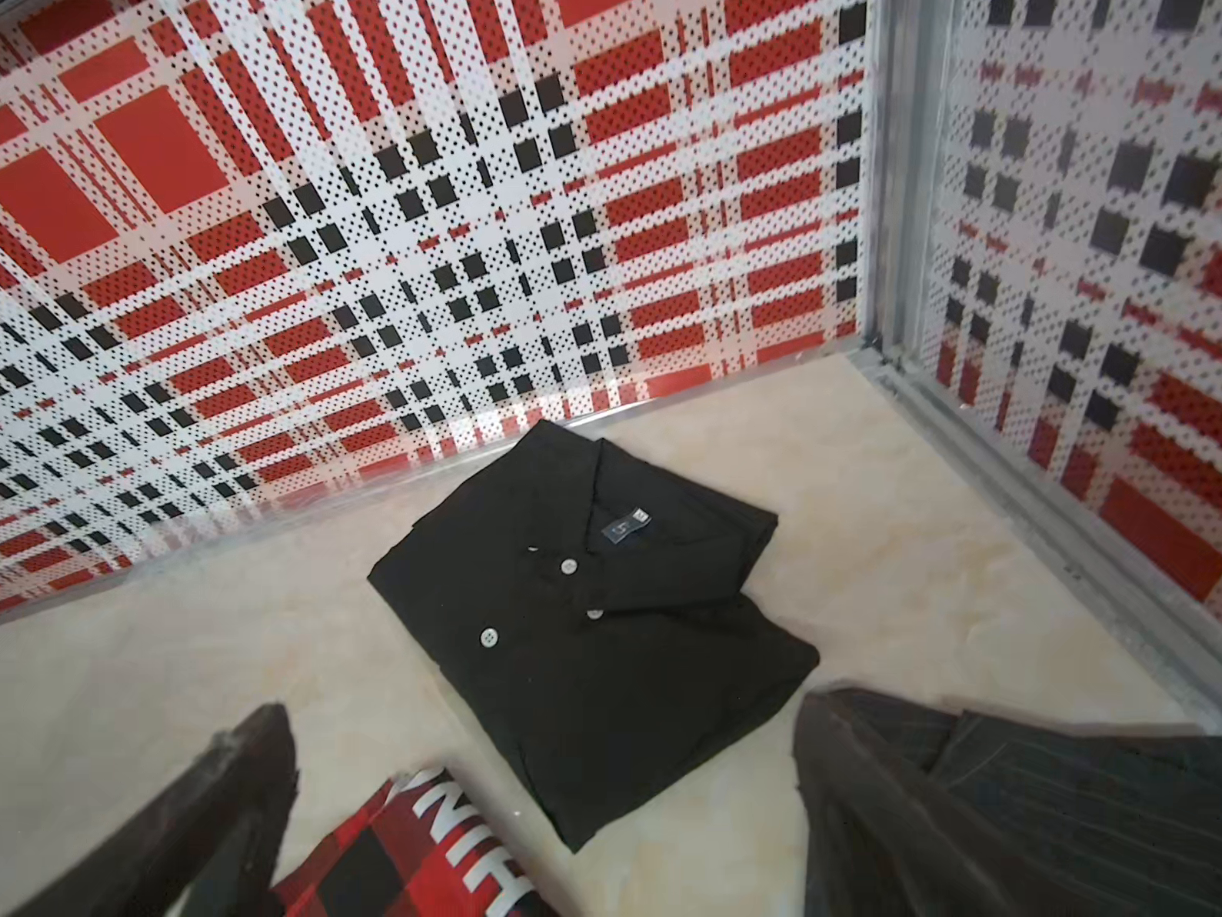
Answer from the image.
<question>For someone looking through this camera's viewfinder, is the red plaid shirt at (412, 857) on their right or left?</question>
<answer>left</answer>
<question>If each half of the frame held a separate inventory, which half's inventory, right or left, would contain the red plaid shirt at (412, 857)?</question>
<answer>left</answer>
